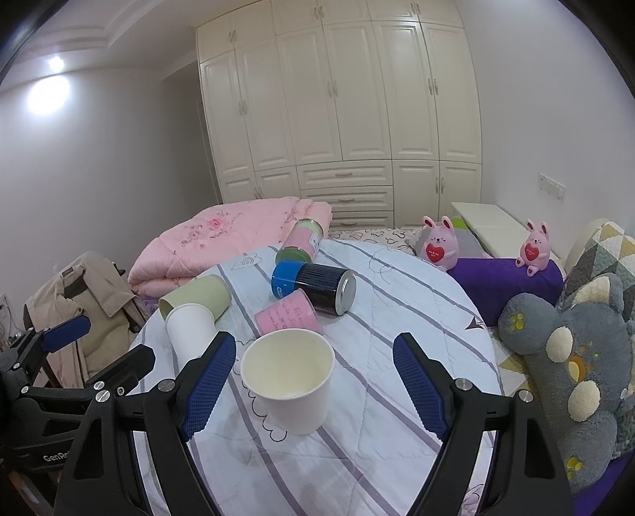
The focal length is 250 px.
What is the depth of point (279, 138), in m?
1.821
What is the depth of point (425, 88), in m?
1.326
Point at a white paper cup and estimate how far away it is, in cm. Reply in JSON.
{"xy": [190, 326], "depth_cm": 26.2}
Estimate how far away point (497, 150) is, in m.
1.195
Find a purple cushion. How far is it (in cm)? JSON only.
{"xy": [490, 282], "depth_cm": 56.4}
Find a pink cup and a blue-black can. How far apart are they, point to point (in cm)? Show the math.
Pink cup: pixel (294, 310), depth ≈ 28.0 cm
Blue-black can: pixel (329, 289), depth ≈ 31.3 cm
Difference in the image plane ≈ 4.9 cm
Depth difference = 31.3 − 28.0 = 3.3 cm
Straight-line distance = √(difference in the image plane² + depth difference²) = √(4.9² + 3.3²) = 5.9 cm
